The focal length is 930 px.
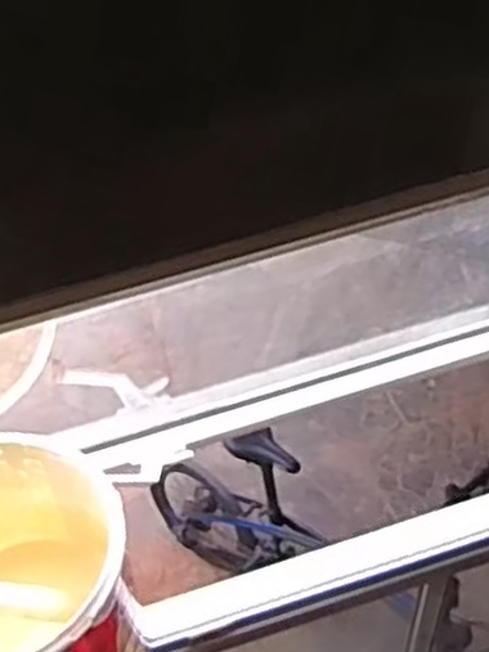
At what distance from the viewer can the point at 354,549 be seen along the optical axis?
2.636 feet

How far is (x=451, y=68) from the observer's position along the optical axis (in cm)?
38.1

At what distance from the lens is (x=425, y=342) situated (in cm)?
87.2

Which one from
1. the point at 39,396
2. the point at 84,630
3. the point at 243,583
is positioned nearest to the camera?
the point at 84,630

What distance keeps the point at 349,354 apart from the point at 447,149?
1.532 feet

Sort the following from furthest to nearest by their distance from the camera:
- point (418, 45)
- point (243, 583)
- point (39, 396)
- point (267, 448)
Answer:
point (267, 448), point (39, 396), point (243, 583), point (418, 45)

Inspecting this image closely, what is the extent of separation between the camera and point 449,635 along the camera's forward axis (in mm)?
2397

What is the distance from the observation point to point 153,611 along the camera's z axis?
2.492 feet

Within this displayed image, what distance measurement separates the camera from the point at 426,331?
874 mm

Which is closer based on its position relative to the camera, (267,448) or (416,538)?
(416,538)

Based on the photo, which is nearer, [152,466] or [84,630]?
[84,630]

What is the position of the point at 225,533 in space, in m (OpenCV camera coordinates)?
(-0.060, 0.660, 2.924)

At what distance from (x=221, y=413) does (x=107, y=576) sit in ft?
0.908

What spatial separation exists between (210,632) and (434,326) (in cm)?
34.6

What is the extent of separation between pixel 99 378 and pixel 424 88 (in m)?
0.492

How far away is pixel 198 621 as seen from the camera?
75.7cm

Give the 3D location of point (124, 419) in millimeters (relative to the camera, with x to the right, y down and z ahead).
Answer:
(-107, 83, 812)

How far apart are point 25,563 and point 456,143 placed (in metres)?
0.548

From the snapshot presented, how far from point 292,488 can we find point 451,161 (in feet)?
8.147

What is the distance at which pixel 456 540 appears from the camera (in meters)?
0.791

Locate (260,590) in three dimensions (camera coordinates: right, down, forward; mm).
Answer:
(13, 223, 771)

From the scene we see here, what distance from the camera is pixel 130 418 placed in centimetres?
81.4

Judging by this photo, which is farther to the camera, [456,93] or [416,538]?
[416,538]
